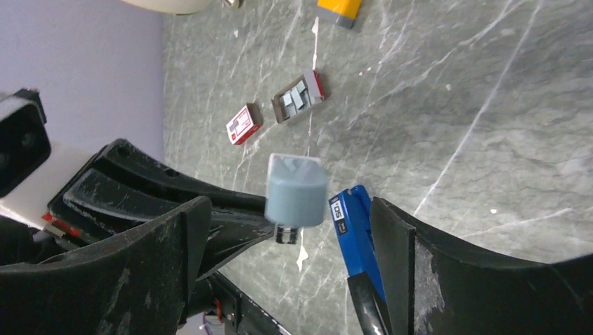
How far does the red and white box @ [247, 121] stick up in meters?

Approximately 0.017 m.

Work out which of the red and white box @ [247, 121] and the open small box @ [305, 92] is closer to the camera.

The open small box.

